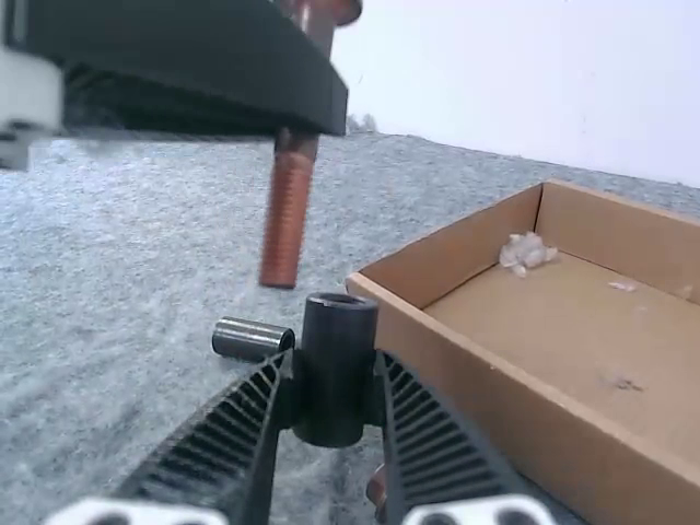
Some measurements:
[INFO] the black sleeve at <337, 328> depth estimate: 11.8 cm
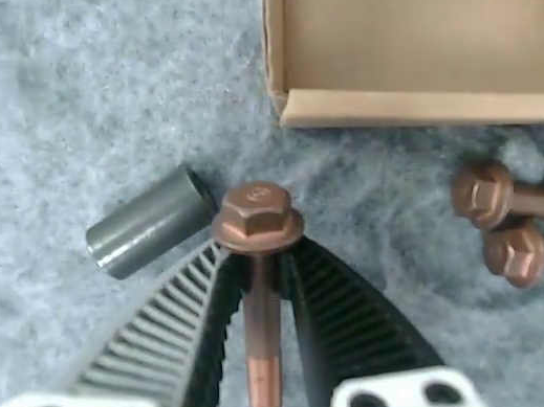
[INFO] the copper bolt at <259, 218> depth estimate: 10.9 cm
